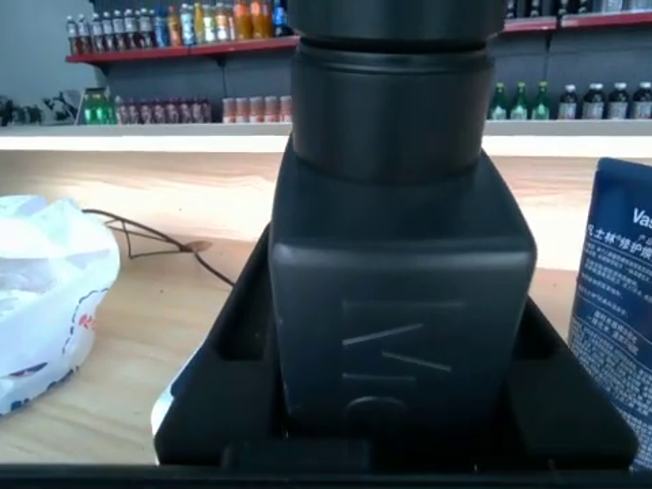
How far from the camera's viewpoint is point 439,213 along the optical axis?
6.5 centimetres

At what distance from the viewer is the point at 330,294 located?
0.063m

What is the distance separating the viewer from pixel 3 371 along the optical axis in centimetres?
32.2

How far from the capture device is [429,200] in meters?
0.068

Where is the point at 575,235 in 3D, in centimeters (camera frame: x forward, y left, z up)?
(47.9, -27.4, 1.0)

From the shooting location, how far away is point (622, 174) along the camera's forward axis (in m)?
0.197

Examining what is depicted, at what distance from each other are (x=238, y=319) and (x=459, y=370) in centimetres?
4.3

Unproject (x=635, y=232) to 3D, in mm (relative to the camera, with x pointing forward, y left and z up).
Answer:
(191, -136, 5)

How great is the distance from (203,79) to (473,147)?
8.123 feet

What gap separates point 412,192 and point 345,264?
1.8 centimetres

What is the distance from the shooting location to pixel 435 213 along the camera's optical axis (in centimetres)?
6.5

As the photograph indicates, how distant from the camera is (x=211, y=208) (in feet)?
2.179

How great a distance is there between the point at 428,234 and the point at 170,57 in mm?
2561

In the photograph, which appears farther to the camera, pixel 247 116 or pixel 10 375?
pixel 247 116

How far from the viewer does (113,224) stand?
734 millimetres

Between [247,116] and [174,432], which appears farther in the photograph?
[247,116]

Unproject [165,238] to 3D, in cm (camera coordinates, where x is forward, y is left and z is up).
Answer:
(68.2, 24.6, 0.9)

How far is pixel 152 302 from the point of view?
0.503m

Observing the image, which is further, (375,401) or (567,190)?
(567,190)

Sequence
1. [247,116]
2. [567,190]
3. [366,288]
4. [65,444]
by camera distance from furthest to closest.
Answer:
[247,116]
[567,190]
[65,444]
[366,288]

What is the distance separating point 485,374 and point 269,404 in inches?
1.37

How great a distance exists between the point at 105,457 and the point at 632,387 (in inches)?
12.18

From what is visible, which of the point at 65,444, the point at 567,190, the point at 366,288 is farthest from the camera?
the point at 567,190
